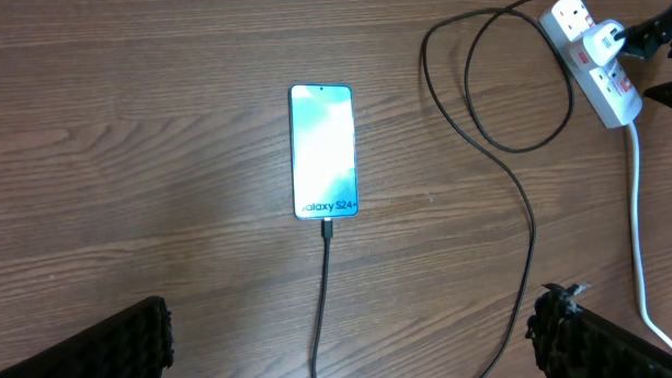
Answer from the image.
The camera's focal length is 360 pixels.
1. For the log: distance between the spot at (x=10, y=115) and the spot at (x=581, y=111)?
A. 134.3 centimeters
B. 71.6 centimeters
B
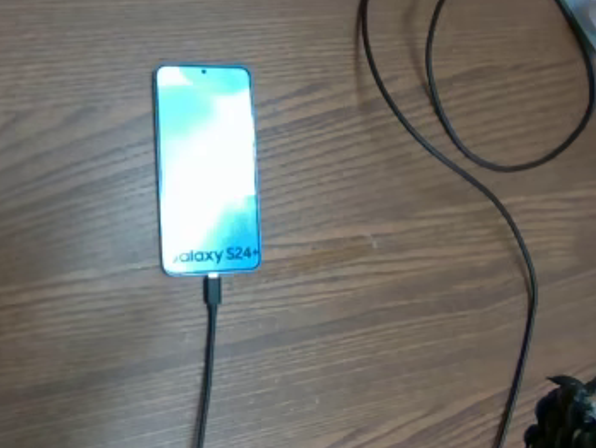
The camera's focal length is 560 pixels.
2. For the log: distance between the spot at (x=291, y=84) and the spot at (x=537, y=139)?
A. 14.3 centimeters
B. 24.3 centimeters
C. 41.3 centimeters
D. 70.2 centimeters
B
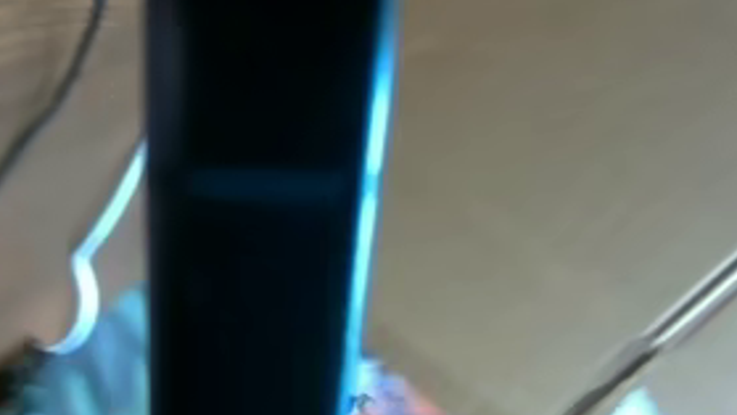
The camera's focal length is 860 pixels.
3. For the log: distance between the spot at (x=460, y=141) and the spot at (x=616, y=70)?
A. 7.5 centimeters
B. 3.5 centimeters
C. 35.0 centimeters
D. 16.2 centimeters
D
